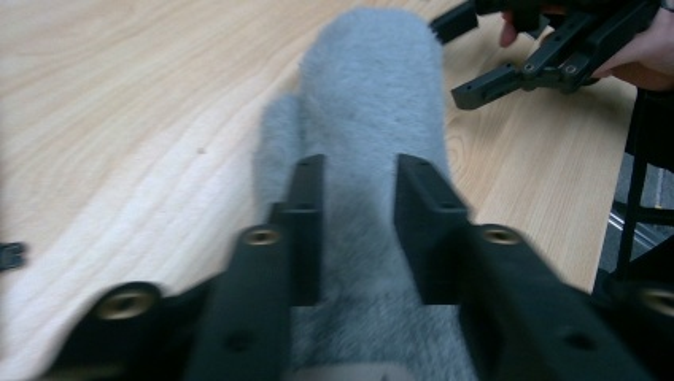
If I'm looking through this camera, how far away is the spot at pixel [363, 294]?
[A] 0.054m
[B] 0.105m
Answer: B
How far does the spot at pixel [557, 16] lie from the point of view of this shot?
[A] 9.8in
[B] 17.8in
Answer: A
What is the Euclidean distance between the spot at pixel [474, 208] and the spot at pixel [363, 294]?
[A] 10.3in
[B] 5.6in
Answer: B
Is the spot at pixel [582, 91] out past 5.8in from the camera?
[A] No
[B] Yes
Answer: B
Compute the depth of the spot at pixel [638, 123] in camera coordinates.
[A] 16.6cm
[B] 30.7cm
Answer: B
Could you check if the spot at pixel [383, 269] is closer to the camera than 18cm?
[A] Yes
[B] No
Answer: A
